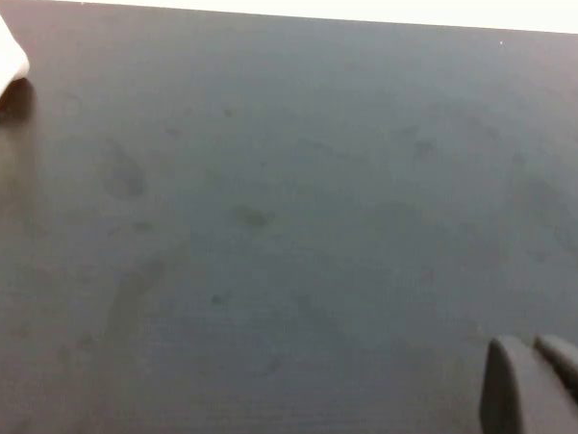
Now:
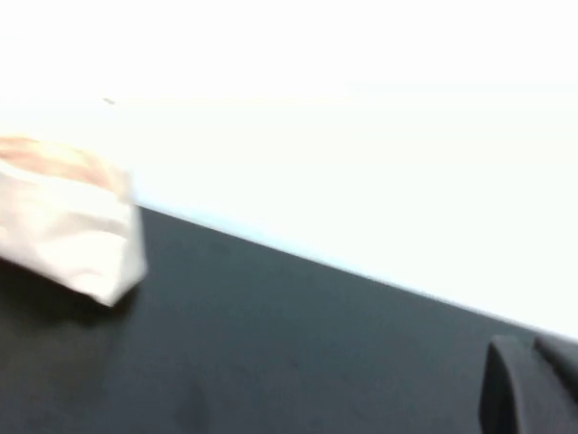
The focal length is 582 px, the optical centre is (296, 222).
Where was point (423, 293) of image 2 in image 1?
[367, 22]
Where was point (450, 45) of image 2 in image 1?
out of view
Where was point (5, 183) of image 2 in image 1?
out of view
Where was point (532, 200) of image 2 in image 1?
out of view
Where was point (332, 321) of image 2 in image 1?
[271, 67]
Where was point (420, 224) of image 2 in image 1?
out of view
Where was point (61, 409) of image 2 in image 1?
out of view
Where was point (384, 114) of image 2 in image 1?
out of view
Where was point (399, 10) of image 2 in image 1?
out of view
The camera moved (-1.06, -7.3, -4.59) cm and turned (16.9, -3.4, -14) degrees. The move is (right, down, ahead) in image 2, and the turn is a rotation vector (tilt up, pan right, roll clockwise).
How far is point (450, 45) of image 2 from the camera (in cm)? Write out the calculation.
Match in image 1: out of view, so can't triangulate
Depth ≈ 52.9 cm
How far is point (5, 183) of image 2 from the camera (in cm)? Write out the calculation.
Match in image 1: out of view, so can't triangulate
Depth ≈ 42.7 cm
